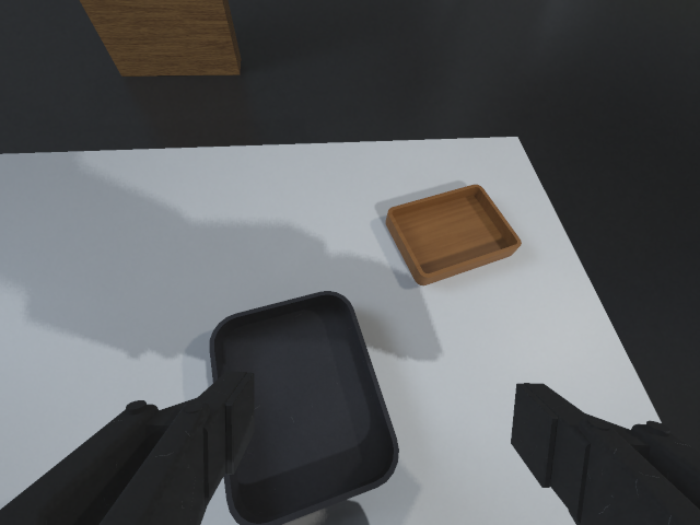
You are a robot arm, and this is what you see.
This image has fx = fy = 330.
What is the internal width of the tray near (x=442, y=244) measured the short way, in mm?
45 mm
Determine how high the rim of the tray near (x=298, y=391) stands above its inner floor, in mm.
13 mm
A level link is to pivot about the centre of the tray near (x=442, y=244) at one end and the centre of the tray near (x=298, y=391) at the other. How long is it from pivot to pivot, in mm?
123 mm
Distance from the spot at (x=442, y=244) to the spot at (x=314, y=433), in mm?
122 mm
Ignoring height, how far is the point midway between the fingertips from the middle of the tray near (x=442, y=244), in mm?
113 mm
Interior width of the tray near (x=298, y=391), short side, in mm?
64 mm
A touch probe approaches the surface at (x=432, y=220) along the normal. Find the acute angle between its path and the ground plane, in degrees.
90°
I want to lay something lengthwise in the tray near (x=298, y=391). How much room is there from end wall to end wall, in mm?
81 mm
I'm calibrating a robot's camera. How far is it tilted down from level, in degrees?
61°
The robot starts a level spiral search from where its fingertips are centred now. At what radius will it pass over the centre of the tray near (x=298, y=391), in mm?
33 mm
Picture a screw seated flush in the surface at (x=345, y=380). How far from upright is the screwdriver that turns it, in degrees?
0°
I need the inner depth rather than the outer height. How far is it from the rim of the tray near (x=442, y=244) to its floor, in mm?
8 mm
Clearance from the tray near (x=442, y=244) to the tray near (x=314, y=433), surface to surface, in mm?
42 mm
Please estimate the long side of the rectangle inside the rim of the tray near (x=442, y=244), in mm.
61 mm
